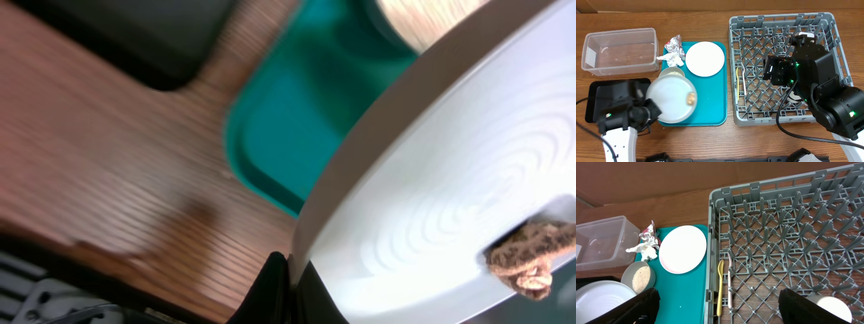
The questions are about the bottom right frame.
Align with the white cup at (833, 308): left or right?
right

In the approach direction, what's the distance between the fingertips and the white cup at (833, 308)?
about 125 millimeters

